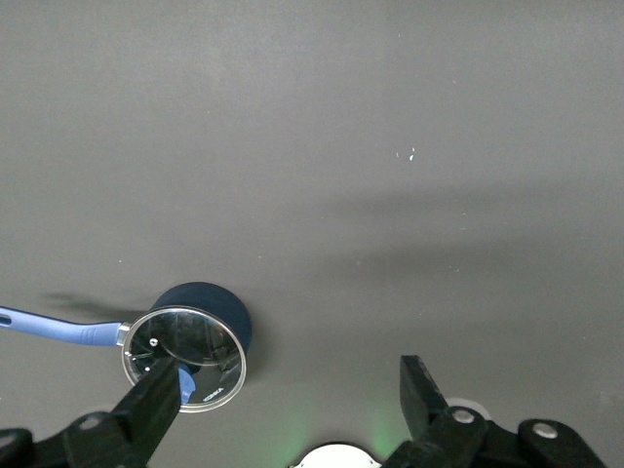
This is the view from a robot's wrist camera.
- In this picture, how far from the camera is point (276,36)? No need to be exact. Tell me briefly.
- 46 cm from the camera.
- In this picture, how far from the camera is point (510,357)? No need to be exact. Tell me briefly.
- 60 cm from the camera.
- In this picture, how far from the camera is point (28,64)? No need to be exact. Tell me briefly.
- 47 cm from the camera.
- In this picture, how far from the camera is point (589,202)? No need to be exact. Tell me briefly.
- 52 cm from the camera.
- In this picture, how far from the camera is point (528,276)? No need to be exact. Tell me briefly.
- 56 cm from the camera.
- In this picture, how far from the camera is point (247,81)? No need to be exact. Tell me briefly.
- 48 cm from the camera.
